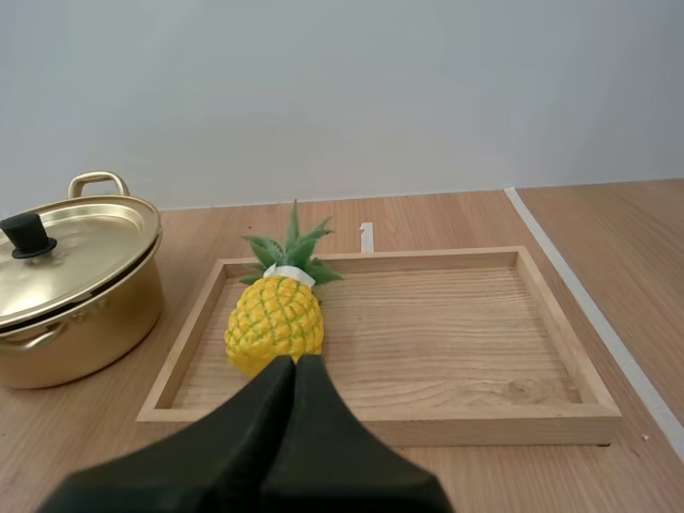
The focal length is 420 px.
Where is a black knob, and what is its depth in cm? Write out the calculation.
Position in the image: (25, 230)
Opposite edges: (18, 214), (37, 256)
Apparent span = sqrt((37 - 18)^2 + (256 - 214)^2) = 46 px
Real span: about 3.1 cm
Distance from the camera = focal length * real span / apparent span = 420 * 3.1 / 46 = 28.3 cm
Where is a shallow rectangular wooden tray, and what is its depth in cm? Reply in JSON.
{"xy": [452, 347], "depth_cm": 27.9}
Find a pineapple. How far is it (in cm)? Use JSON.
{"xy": [276, 320], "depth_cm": 23.4}
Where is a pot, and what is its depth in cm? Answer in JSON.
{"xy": [81, 299], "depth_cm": 25.3}
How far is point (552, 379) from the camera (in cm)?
25.2
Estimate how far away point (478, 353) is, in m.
0.274
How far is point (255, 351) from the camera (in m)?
0.229
